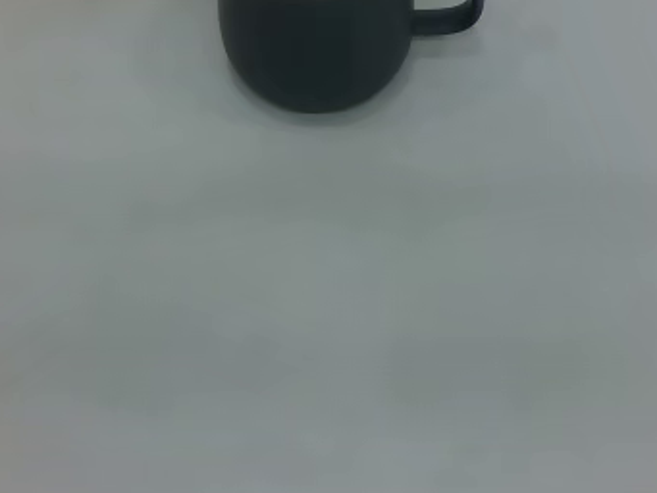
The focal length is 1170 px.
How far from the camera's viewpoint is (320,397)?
0.524m

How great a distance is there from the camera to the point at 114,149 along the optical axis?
1.937ft

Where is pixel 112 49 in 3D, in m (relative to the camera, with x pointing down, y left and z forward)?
(-0.105, 0.114, 0.622)

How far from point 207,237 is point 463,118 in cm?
14.8

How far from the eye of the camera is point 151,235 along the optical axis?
0.565 metres

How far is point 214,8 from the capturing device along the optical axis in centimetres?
63.8

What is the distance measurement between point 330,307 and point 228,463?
0.291 feet

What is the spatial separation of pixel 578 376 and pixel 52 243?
25.5cm

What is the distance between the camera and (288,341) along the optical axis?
0.538 m

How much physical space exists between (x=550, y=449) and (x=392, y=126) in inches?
7.29

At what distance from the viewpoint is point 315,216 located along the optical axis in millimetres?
572

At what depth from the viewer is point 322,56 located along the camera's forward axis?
0.548 m

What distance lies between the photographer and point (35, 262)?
1.825 ft

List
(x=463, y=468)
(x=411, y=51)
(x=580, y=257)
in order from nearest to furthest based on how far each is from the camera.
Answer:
(x=463, y=468), (x=580, y=257), (x=411, y=51)

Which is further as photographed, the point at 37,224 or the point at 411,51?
the point at 411,51

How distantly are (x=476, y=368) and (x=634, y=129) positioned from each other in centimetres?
16.1

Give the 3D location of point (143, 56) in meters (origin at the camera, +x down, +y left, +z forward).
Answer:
(-0.100, 0.098, 0.620)

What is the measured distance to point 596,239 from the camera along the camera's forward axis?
570mm

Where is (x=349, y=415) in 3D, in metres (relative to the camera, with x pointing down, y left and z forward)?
(0.075, -0.009, 0.520)

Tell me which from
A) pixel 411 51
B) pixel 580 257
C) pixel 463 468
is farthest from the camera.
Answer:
pixel 411 51

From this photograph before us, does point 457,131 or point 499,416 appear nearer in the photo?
point 499,416

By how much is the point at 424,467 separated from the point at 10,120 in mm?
274
